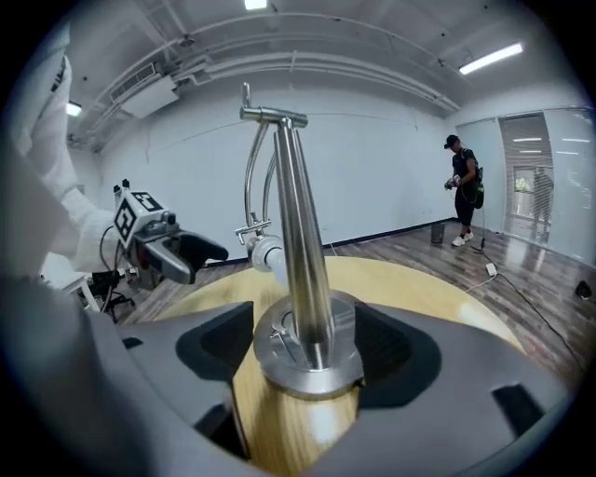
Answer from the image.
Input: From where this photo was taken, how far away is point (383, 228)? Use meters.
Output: Around 2.34 meters.
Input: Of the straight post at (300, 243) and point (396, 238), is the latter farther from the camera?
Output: Yes
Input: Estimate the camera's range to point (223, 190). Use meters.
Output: Close to 1.94 meters.
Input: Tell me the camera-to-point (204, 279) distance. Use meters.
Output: Around 1.80 meters.
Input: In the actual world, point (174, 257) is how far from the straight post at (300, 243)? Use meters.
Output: About 0.17 meters.
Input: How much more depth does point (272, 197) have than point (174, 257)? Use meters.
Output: Around 1.89 meters, I think.
